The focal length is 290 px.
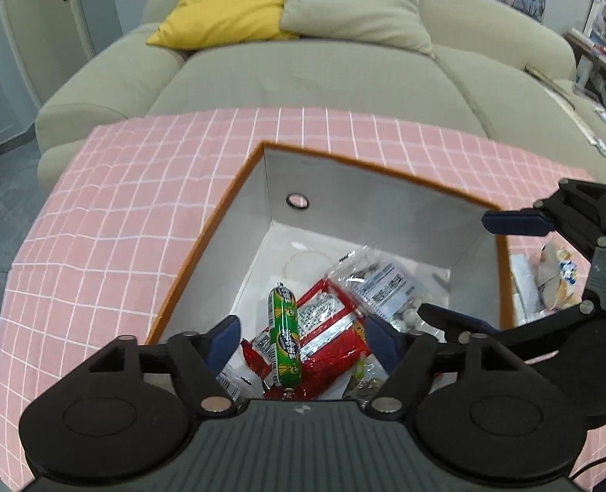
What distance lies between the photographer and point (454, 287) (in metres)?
0.26

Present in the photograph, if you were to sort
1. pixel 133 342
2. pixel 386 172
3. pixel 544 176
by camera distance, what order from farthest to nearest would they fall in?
1. pixel 544 176
2. pixel 386 172
3. pixel 133 342

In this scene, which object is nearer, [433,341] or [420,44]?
[433,341]

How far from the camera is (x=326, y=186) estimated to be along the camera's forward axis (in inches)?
9.81

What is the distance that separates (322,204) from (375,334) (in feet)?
0.55

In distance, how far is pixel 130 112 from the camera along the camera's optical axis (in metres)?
0.47

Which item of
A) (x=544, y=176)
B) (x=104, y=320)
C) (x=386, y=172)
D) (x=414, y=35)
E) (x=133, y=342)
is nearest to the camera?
(x=133, y=342)

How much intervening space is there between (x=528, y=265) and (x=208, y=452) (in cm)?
39.3

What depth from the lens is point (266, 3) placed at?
57.1cm

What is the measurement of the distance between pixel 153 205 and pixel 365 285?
0.27 m

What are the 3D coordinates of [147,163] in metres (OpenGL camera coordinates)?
(-0.231, 0.124, -0.376)

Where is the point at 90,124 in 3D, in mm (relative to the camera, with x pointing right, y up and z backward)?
(-440, 257, -444)

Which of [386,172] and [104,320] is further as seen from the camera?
[104,320]

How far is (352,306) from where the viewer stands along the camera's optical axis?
0.25 m

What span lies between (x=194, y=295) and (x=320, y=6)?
0.76 metres

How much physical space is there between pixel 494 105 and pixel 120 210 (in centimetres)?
78.0

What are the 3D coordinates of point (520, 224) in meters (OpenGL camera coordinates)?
(0.135, 0.014, -0.143)

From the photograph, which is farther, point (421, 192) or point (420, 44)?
point (420, 44)

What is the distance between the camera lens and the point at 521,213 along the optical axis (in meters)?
0.14

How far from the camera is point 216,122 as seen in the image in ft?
1.40

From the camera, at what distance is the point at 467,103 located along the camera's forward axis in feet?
1.73

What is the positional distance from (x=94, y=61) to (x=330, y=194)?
796 mm

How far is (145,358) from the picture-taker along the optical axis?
80 mm
